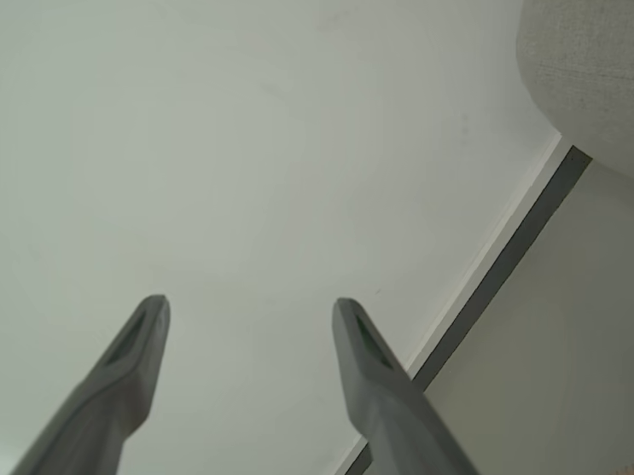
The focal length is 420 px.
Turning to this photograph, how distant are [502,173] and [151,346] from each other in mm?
681

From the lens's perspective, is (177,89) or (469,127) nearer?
(177,89)

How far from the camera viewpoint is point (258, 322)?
740 millimetres

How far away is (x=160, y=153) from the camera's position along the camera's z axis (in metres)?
0.595

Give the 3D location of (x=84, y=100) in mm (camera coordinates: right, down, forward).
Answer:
(-316, -189, 550)

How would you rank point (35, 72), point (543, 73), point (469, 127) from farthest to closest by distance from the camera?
1. point (469, 127)
2. point (35, 72)
3. point (543, 73)

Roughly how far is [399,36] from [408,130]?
12.0cm

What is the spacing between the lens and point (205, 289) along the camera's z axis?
0.697 meters

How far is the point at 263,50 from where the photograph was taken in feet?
1.840

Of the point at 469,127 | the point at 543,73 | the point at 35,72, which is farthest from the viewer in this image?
the point at 469,127

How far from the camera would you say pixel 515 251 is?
0.735 meters

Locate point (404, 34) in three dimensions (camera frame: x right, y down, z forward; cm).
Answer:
(10.9, -25.8, 58.0)

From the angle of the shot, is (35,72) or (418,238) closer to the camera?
(35,72)

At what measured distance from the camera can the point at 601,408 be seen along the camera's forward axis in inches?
21.25

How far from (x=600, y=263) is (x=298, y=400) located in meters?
0.558

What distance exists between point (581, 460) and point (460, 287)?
30.5 centimetres

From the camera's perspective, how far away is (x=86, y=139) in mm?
572

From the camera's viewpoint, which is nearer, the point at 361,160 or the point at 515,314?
the point at 361,160

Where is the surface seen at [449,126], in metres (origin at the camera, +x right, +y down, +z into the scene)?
(0.184, -0.155, 0.639)

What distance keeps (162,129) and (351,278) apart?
38.1 cm

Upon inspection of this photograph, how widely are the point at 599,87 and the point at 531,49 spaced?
8.3cm

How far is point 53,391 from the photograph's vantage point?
0.746 metres

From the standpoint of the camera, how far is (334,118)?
0.611 meters
